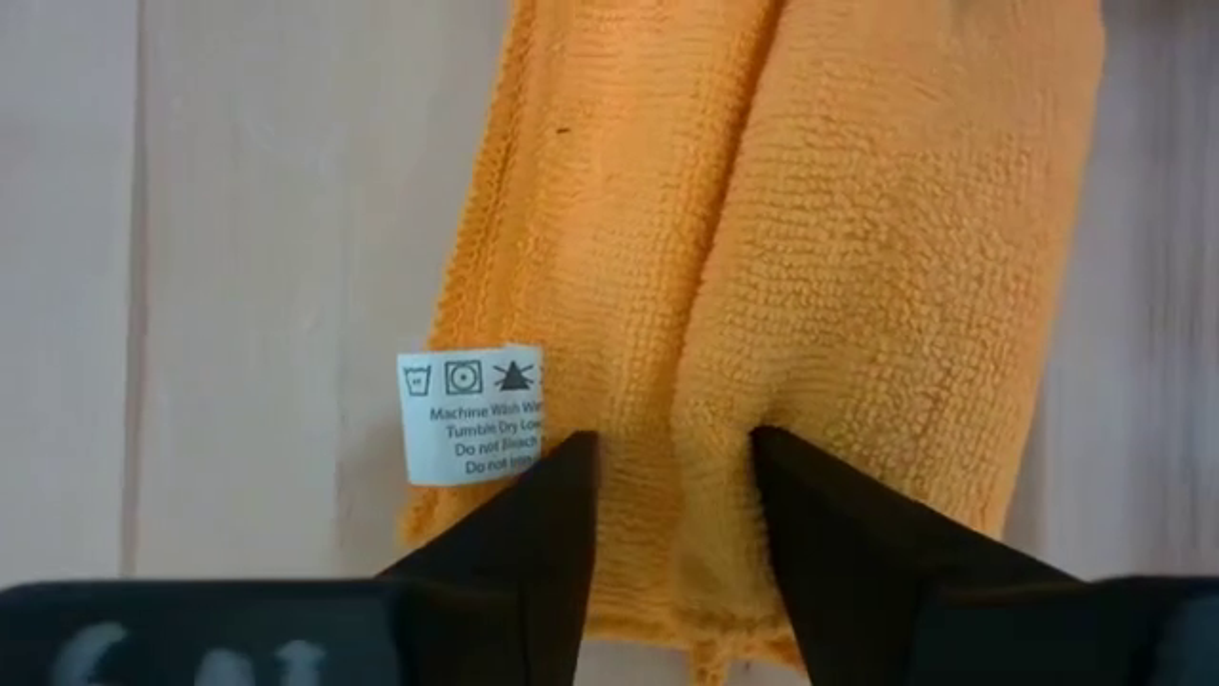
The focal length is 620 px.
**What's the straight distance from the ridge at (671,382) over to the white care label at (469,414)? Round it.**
4 cm

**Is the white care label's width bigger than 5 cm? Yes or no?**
no

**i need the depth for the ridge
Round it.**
11 cm

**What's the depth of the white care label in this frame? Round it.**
11 cm

